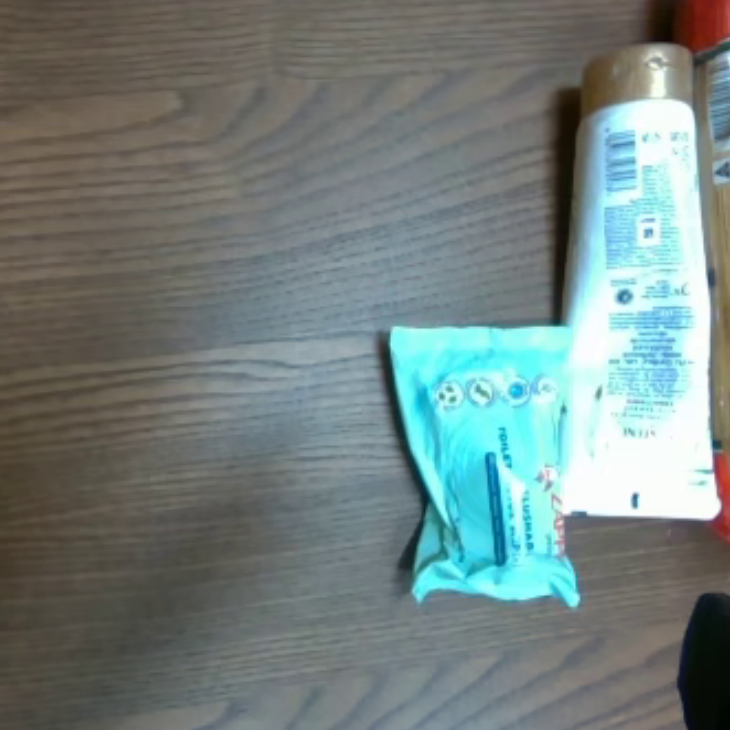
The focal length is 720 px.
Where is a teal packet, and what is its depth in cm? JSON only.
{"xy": [479, 376], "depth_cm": 32.7}
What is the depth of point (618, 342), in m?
0.33
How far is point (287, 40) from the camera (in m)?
0.34
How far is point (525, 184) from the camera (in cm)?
35.3
